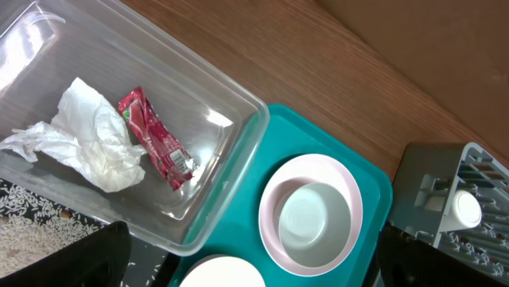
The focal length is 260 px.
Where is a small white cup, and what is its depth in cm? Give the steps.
Location: (315, 220)
Edge pixels: (314, 183), (314, 267)
Size in the image = 267 − 183 = 84 px
Actual size ≈ 12.7 cm
Depth = focal length × actual size ÷ size in the image = 260 × 12.7 ÷ 84 = 39.3 cm
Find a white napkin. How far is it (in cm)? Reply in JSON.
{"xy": [83, 139], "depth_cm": 28.5}
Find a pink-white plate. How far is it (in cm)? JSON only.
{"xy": [312, 168], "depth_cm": 41.6}
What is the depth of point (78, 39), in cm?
32.3
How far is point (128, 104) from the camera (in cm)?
32.1
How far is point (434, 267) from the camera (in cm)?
6.7
